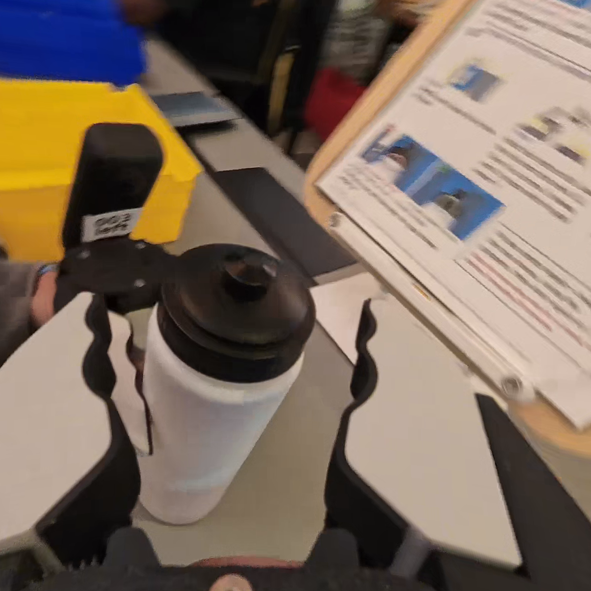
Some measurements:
From where the picture was taken, the spot at x=314, y=516 is about 30.8 cm away.
The spot at x=217, y=518 lies at roughly 28.1 cm from the camera.
The camera is separated from the spot at x=588, y=47 by 32.2 cm.
The camera is separated from the spot at x=209, y=42 by 114.6 cm.
Of the two, the spot at x=319, y=333 and the spot at x=436, y=153, the farther is the spot at x=319, y=333.
Taking depth into account, the spot at x=319, y=333 and the spot at x=188, y=262 are 31.3 cm apart.
The spot at x=188, y=262 has a depth from the camera of 15.8 cm.
The distance from the spot at x=217, y=518 to the spot at x=436, y=153 is 34.1 cm.
